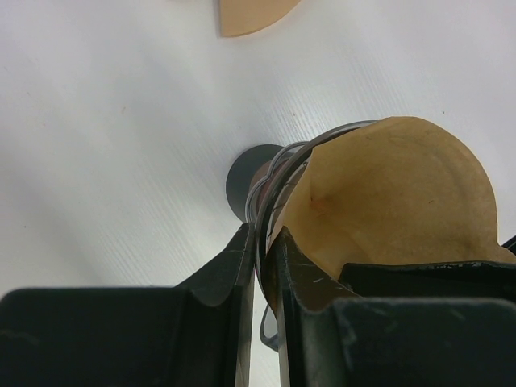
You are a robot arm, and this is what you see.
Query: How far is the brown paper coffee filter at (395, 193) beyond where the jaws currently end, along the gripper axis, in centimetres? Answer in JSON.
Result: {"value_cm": 2.2}
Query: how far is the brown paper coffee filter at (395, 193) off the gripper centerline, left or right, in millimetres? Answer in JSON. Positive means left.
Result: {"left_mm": -67}
